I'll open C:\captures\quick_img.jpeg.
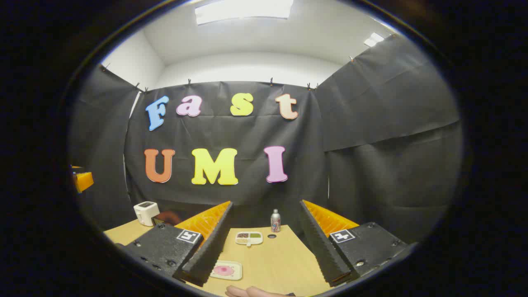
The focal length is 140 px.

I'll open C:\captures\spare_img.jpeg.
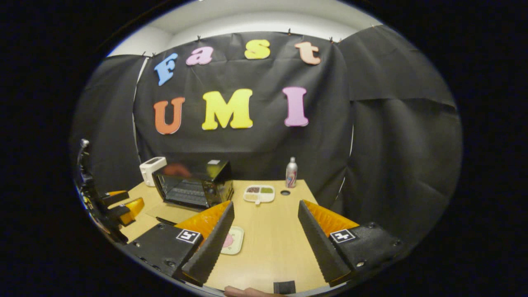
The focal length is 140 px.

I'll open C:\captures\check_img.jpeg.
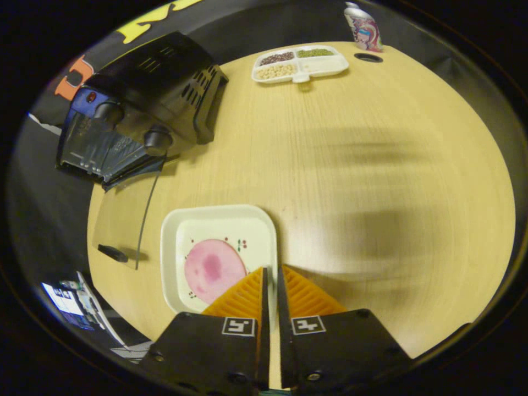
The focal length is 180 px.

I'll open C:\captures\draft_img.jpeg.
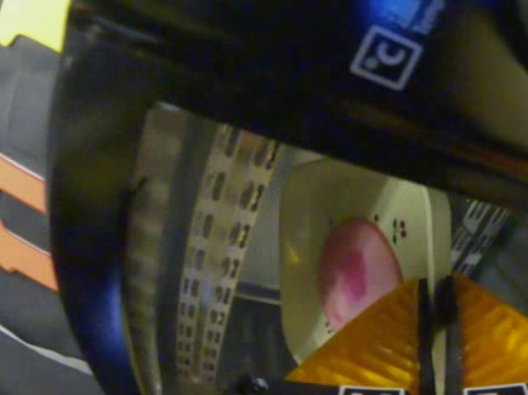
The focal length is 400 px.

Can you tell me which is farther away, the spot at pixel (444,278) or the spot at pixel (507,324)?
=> the spot at pixel (444,278)
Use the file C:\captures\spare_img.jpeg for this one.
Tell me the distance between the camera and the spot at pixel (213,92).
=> approximately 75.3cm
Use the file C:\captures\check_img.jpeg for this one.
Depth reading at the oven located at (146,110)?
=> approximately 12.3cm
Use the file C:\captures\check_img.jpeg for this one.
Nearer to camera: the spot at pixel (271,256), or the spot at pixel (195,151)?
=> the spot at pixel (271,256)
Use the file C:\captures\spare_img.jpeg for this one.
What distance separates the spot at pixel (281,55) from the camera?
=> approximately 68.8cm
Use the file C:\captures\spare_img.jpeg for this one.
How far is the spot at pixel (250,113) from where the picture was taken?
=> approximately 80.9cm
